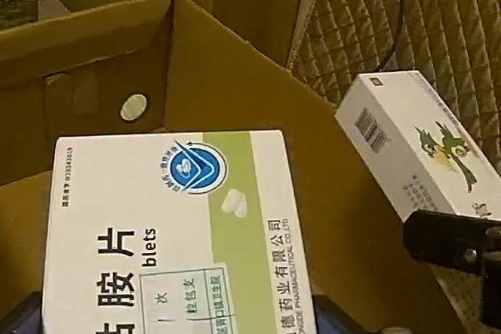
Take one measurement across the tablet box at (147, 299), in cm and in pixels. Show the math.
Physical span: about 6.9 cm
Opposite edges: (42, 297), (312, 304)
Apparent span = sqrt((312 - 42)^2 + (304 - 297)^2) = 270 px
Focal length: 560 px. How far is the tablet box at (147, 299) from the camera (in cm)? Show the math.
Depth = focal length * physical span / apparent span = 560 * 6.9 / 270 = 14.3 cm
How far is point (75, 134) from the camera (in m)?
0.429
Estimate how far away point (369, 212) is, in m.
0.311
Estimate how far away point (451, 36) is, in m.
0.658
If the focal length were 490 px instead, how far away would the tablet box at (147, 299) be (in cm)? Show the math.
Depth = focal length * physical span / apparent span = 490 * 6.9 / 270 = 12.5 cm
